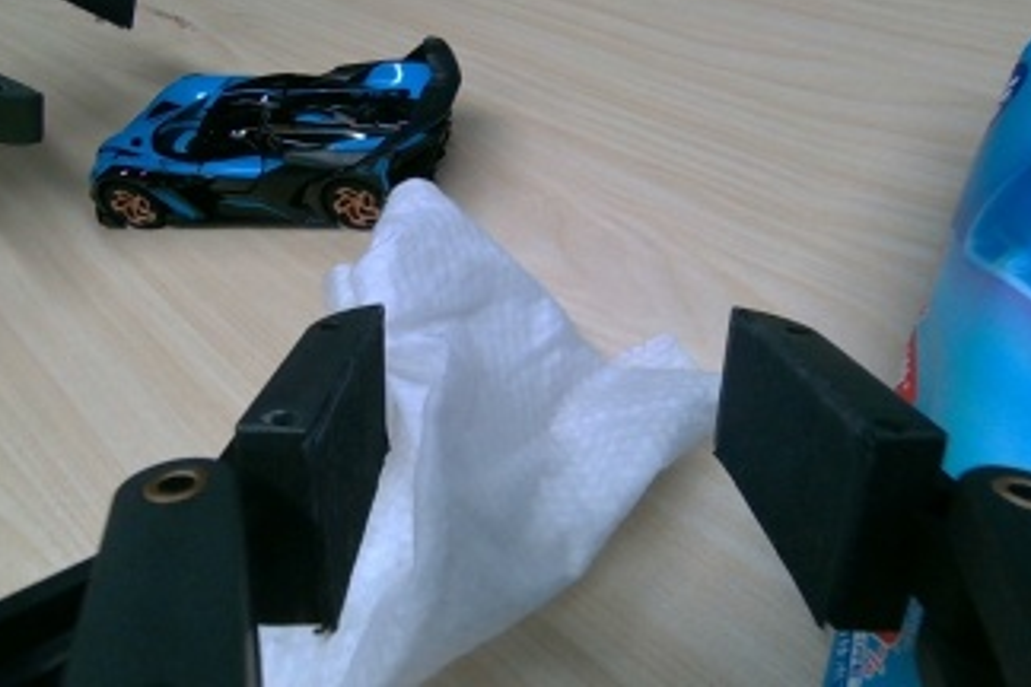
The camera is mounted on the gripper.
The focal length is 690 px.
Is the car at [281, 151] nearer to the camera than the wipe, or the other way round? The wipe.
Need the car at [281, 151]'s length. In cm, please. 13.2 cm.
